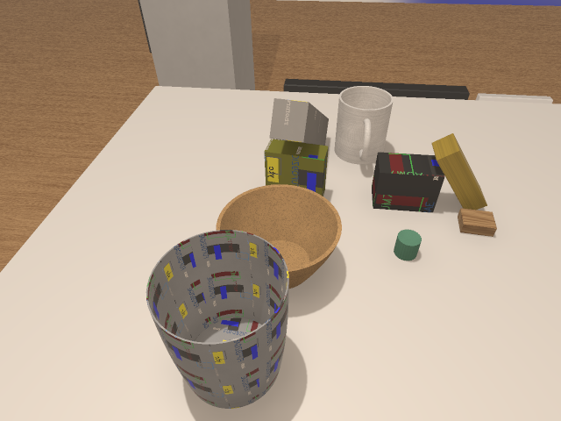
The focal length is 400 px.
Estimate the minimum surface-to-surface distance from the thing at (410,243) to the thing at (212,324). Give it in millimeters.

185

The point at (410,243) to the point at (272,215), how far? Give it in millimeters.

176

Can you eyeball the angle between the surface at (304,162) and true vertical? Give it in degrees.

0

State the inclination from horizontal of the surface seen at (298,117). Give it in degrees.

57

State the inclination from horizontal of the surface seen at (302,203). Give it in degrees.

69

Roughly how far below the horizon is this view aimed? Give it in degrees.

42

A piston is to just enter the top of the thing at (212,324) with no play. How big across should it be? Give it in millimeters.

110

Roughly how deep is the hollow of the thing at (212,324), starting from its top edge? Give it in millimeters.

128

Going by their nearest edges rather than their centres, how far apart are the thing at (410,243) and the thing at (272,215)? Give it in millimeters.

85

